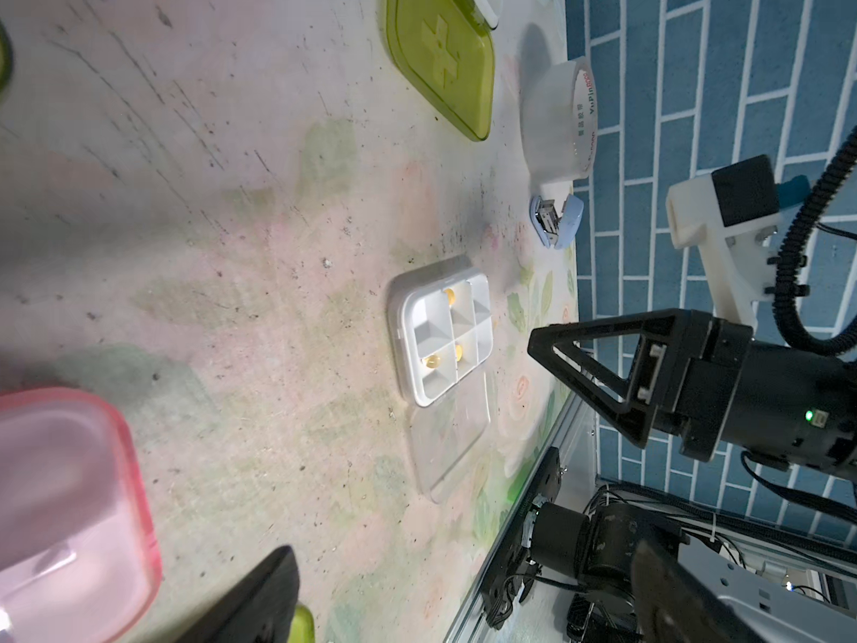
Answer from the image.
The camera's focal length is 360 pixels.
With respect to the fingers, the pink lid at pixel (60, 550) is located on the left.
